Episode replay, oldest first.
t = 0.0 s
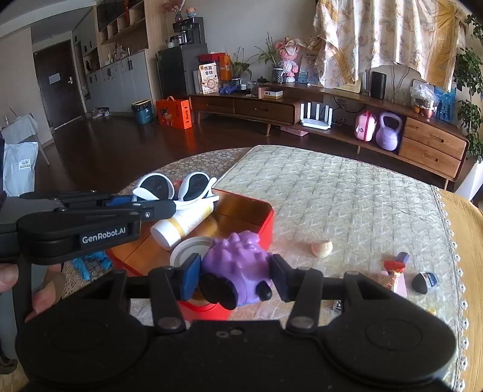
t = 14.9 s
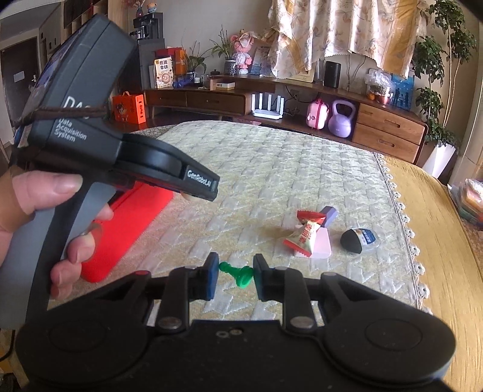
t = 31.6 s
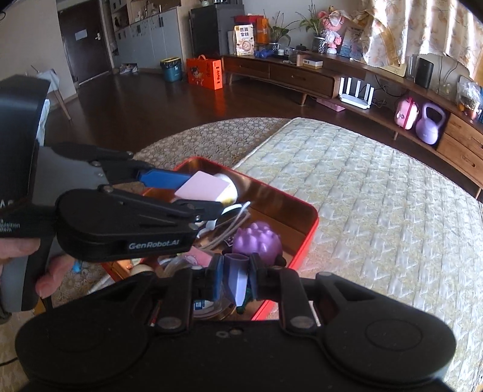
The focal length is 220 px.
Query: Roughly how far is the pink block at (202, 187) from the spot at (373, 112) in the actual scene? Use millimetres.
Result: approx. 1612 millimetres
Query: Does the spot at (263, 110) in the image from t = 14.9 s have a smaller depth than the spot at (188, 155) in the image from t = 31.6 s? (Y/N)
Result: N
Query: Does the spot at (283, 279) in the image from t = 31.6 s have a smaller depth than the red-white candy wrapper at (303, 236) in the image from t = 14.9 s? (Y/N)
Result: Y
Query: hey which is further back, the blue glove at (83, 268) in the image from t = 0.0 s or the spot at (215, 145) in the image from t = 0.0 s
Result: the spot at (215, 145) in the image from t = 0.0 s
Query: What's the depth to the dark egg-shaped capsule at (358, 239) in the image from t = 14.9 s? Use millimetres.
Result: approx. 239 millimetres
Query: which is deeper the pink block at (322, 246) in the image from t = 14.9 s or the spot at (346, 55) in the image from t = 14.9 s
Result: the spot at (346, 55) in the image from t = 14.9 s
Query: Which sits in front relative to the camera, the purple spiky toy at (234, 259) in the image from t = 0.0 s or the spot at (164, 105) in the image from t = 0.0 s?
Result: the purple spiky toy at (234, 259) in the image from t = 0.0 s
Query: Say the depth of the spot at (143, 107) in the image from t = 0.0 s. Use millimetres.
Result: approx. 2473 millimetres
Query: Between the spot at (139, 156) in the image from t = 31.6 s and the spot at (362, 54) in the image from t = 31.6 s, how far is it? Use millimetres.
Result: approx. 1686 millimetres
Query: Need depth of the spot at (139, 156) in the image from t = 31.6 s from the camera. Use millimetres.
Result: approx. 427 millimetres
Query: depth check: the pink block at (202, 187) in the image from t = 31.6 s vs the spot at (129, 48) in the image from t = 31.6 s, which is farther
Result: the spot at (129, 48) in the image from t = 31.6 s
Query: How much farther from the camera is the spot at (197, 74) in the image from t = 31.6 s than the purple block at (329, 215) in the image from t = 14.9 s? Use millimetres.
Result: 1779 millimetres
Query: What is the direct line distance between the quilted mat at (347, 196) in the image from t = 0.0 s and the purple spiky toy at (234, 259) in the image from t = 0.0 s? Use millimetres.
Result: approx. 374 millimetres
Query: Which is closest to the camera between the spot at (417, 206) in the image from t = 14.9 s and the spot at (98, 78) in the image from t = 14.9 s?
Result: the spot at (98, 78) in the image from t = 14.9 s
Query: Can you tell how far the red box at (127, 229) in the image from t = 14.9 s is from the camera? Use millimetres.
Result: approx. 233 millimetres
